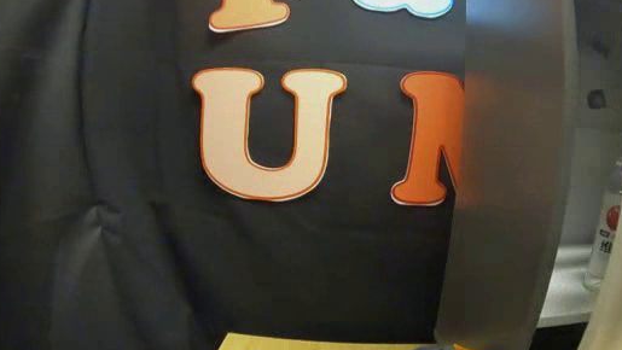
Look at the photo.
Q1. does the bottle at <606, 222> sit closer to the lens than pixel <366, 58> does
Reply YES or NO.
A1. YES

Q2. the depth at pixel <51, 11>, in centimetres? A rough figure will do.
A2. around 65 cm

Q3. Depth estimate for pixel <382, 164>, please. In centimetres, please. A rough figure will do.
A3. around 76 cm

Q4. depth of pixel <172, 123>
In centimetres, please. A rough figure will do.
A4. around 81 cm

Q5. need distance pixel <261, 334> to the bottle at <606, 222>
In centimetres, please. A rough figure will do.
A5. around 78 cm

